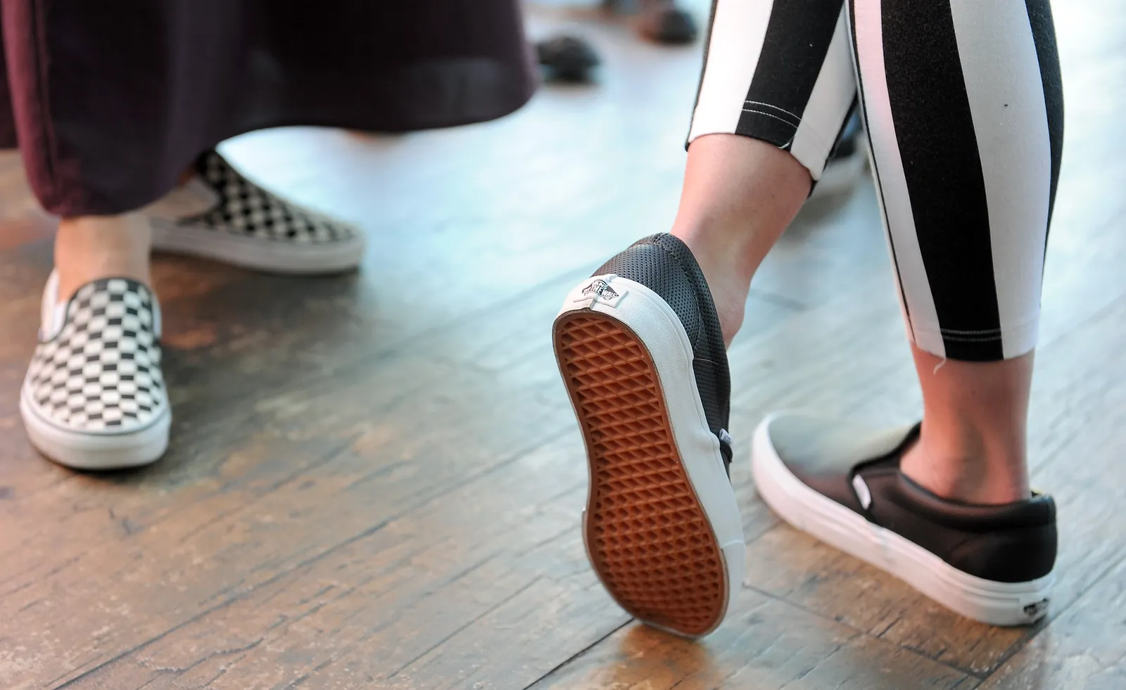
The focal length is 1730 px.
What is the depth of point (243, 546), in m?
1.420
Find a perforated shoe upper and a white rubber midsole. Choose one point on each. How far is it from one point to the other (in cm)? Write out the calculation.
Perforated shoe upper: pixel (692, 312), depth ≈ 116.3 cm
White rubber midsole: pixel (678, 406), depth ≈ 115.6 cm
Difference in the image plane ≈ 6.4 cm
Depth difference = 116.3 - 115.6 = 0.7 cm
Total distance = sqrt(difference in the image plane^2 + depth difference^2) = sqrt(6.4^2 + 0.7^2) = 6.4 cm
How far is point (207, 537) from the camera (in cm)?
143.5
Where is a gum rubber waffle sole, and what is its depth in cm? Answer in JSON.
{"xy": [639, 482], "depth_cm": 120.5}
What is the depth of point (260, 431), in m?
1.625
